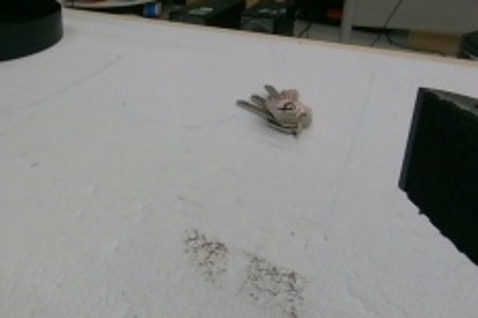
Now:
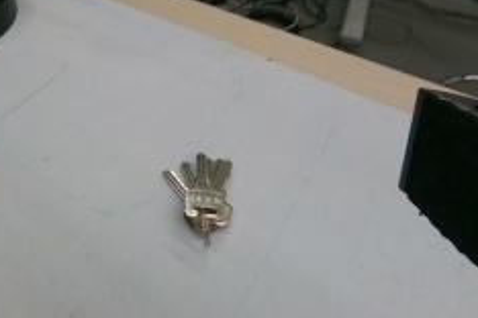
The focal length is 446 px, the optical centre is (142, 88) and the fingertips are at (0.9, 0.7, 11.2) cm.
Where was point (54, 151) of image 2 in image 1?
[130, 99]
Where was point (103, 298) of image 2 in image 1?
[215, 173]
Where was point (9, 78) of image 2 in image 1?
[70, 65]
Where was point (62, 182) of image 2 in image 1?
[145, 114]
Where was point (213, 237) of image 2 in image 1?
[299, 133]
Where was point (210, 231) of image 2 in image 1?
[296, 128]
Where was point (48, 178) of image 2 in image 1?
[130, 113]
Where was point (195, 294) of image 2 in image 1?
[300, 163]
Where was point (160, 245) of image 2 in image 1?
[253, 140]
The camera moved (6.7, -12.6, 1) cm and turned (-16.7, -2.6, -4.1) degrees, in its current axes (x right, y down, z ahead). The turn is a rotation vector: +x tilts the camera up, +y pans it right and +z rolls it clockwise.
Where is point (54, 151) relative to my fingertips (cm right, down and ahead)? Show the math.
In image 1: (130, 99)
Lens distortion: small
With the camera's turn undone = (130, 99) rotated by (16.7, 2.6, 4.1) degrees = (154, -34)
Parallax in y = -34 - 151 = -185 px
Pixels from centre = -34 - 88 = -122 px
Depth = (focal length · move down - pixels from centre · move ahead) / parallax = (446 · (-12.6) - (-122) · 1) / (-185) = (-5619.6 - (-122)) / (-185) = -5497.6 / (-185) = 29.7 cm
Right of the camera = (x - centre x) · depth / focal length = (54 - 142) · 29.7 / 446 = -5.9 cm
Down from the camera = (y - centre y) · depth / focal length = (151 - 88) · 29.7 / 446 = 4.2 cm
From the fingertips = (right, down, depth) - fingertips = (-5.9, 4.2, 29.7) - (0.9, 0.7, 11.2) = (-6.8, 3.5, 18.5) cm
If I closed now, would that point be between the fingertips? no
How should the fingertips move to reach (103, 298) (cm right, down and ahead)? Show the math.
In image 1: (215, 173)
Lens distortion: small
With the camera's turn undone = (215, 173) rotated by (16.7, 2.6, 4.1) degrees = (233, 48)
Parallax in y = 48 - 298 = -250 px
Pixels from centre = 48 - 88 = -40 px
Depth = (focal length · move down - pixels from centre · move ahead) / parallax = (446 · (-12.6) - (-40) · 1) / (-250) = (-5619.6 - (-40)) / (-250) = -5579.6 / (-250) = 22.3 cm
Right of the camera = (x - centre x) · depth / focal length = (103 - 142) · 22.3 / 446 = -2.0 cm
Down from the camera = (y - centre y) · depth / focal length = (298 - 88) · 22.3 / 446 = 10.5 cm
From the fingertips = (right, down, depth) - fingertips = (-2.0, 10.5, 22.3) - (0.9, 0.7, 11.2) = (-2.9, 9.8, 11.1) cm
If I closed now, would that point be between the fingertips? no
